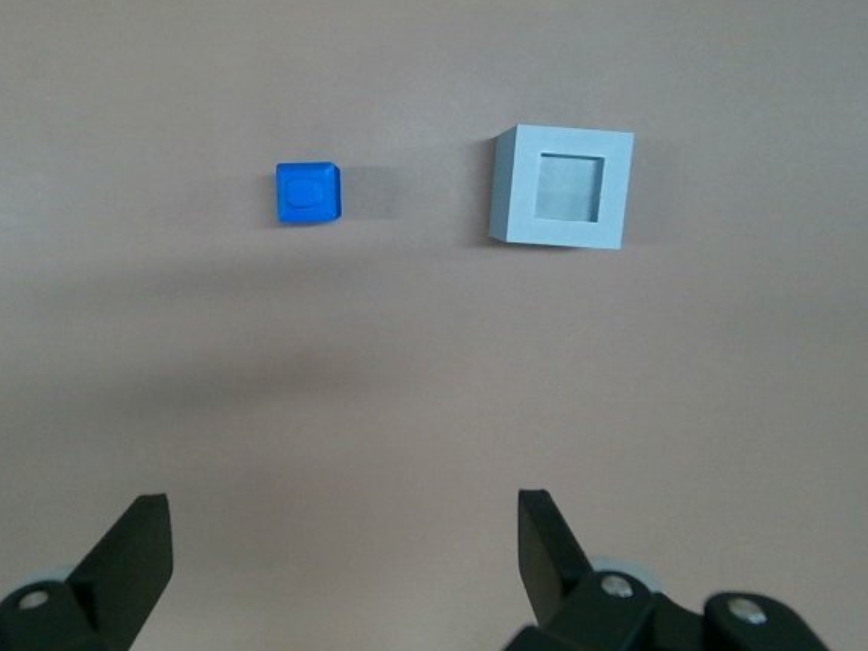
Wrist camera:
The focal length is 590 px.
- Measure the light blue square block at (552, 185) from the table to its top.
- 8.0 cm
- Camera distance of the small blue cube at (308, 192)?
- 45.1 cm
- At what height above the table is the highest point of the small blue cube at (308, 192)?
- 8.1 cm
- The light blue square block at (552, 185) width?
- 10.3 cm
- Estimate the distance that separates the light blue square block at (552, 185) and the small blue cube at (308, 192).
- 19.1 cm
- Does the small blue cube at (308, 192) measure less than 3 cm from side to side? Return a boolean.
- false
